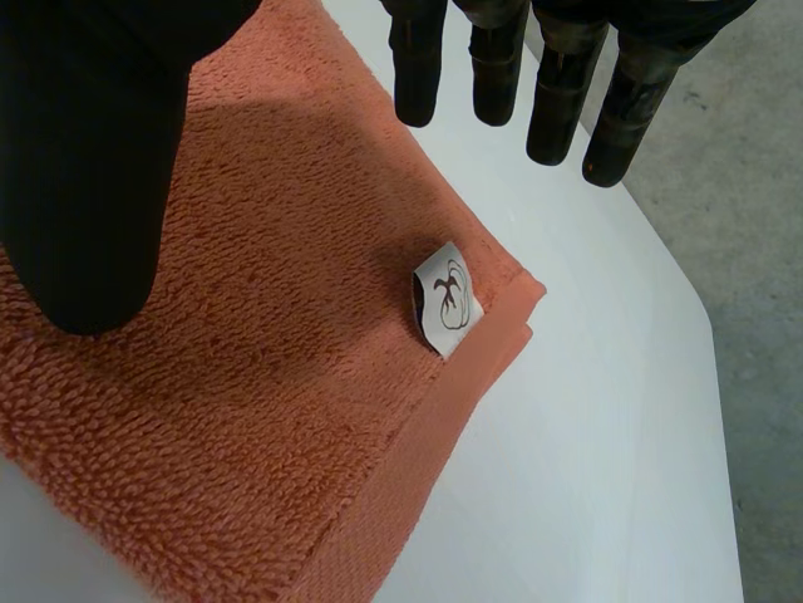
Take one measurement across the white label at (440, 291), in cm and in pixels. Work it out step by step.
Real span ≈ 3.3 cm
Edge pixels: (429, 258), (459, 342)
Span in the image = √((459 − 429)² + (342 − 258)²) = 89 px
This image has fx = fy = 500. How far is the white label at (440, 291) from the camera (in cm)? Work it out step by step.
Depth = focal length × real span / span in the image = 500 × 3.3 / 89 = 18.5 cm
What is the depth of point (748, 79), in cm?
50.9
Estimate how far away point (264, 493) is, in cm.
10.5
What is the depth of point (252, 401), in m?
0.117
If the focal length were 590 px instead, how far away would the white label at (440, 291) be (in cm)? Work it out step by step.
Depth = focal length × real span / span in the image = 590 × 3.3 / 89 = 21.9 cm
